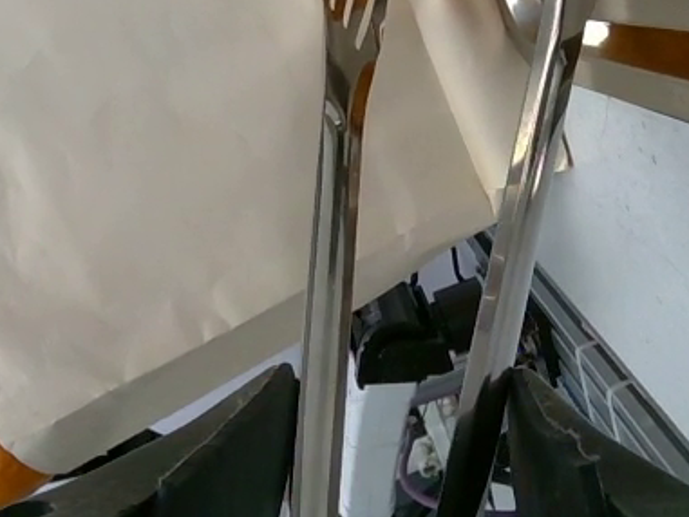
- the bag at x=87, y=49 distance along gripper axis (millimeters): 174
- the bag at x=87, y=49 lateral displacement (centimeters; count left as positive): 13.3
